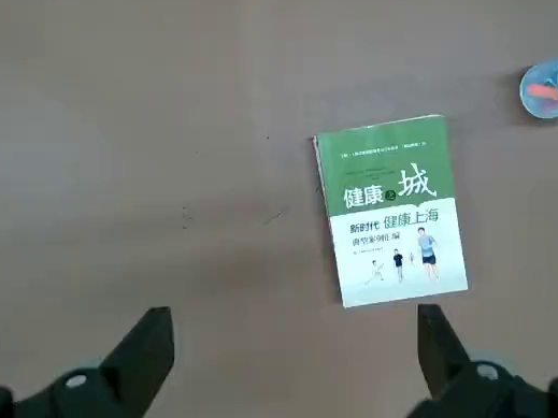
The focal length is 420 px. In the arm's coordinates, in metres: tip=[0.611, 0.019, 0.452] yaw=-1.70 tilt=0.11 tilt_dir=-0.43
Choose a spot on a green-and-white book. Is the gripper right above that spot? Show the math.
Green-and-white book: pixel (392, 207)
Where the gripper would land: (306, 197)
Offset right in the image ≈ 0.116 m
Offset up in the image ≈ -0.011 m
Image right, in the arm's axes = (cos(yaw), sin(yaw)) = (cos(-1.70), sin(-1.70)) = (-0.129, -0.992)
Image up, in the arm's axes = (-sin(yaw), cos(yaw)) = (0.992, -0.129)
Move = offset right × image right + offset up × image up = 0.116 × (-0.129, -0.992) + (-0.011) × (0.992, -0.129) = (-0.026, -0.114) m
Target = tip + move = (0.611, 0.019) + (-0.026, -0.114) = (0.585, -0.095) m
Length of the move = √((-0.026)² + (-0.114)²) = 0.117 m
Lined up (within 0.02 m)? 0.117 ≥ 0.02, so no
